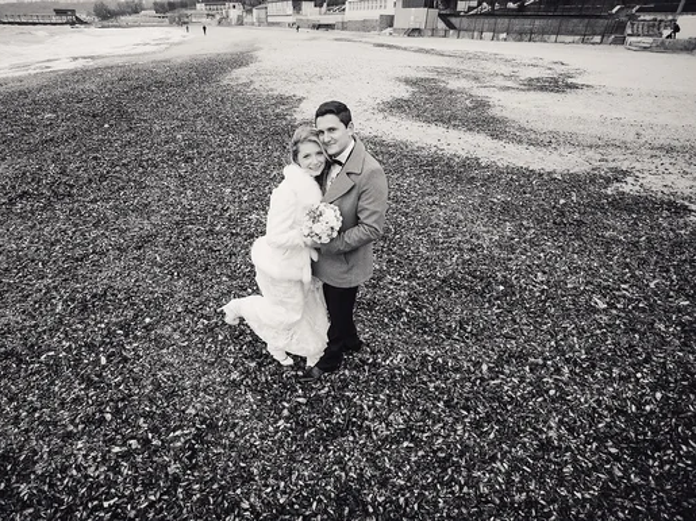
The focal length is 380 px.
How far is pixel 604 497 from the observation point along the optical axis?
165 inches

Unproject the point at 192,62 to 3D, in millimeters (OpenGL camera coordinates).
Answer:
(-13047, 16580, -31326)

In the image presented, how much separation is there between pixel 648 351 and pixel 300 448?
5402 mm

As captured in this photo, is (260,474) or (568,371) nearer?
(260,474)

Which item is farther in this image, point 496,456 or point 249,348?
point 249,348

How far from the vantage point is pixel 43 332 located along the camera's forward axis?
19.0ft

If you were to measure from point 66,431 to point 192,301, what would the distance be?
2632 millimetres

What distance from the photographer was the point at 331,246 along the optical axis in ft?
13.4

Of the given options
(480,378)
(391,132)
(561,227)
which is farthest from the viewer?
(391,132)

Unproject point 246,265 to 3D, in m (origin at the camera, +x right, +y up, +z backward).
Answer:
(-2.09, -0.10, -7.73)

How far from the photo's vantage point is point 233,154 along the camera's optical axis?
12.8 m

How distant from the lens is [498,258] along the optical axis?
816cm

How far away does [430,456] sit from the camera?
451 centimetres

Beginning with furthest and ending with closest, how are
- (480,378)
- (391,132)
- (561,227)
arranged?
(391,132) > (561,227) > (480,378)

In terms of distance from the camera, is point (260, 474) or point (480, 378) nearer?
point (260, 474)

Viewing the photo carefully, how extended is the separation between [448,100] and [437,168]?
9.79 meters

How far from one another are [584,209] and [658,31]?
47956 millimetres

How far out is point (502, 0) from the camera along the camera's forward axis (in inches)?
2481

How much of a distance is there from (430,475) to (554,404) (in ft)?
6.79

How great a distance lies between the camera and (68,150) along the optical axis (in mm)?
12455

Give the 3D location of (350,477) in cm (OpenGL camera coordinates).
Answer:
(2, -243, -428)

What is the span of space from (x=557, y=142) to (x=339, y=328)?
45.2 ft

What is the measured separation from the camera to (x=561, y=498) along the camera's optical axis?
417 centimetres
